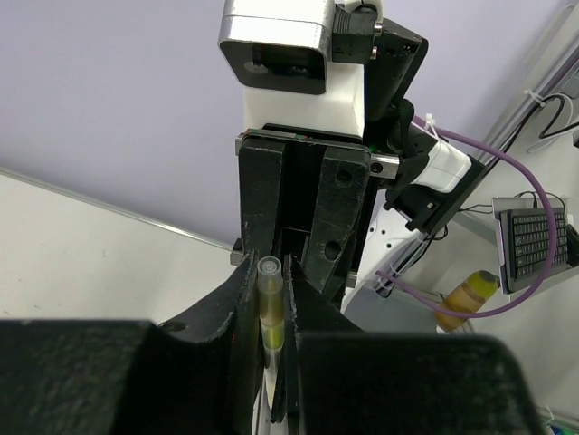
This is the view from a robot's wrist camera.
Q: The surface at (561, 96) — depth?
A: Seen from the camera, the surface at (561, 96) lies at a depth of 0.587 m.
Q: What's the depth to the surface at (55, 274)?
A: Along the camera's viewing axis, the surface at (55, 274) is 0.598 m out.
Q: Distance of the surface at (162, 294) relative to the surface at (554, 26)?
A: Going straight from the surface at (554, 26) to the surface at (162, 294) covers 0.854 m.
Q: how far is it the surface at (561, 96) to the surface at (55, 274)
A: The vector from the surface at (561, 96) to the surface at (55, 274) has a length of 0.905 m.
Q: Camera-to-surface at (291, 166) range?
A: In camera coordinates, the surface at (291, 166) has a depth of 0.169 m.
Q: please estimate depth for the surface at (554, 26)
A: The depth of the surface at (554, 26) is 0.623 m.
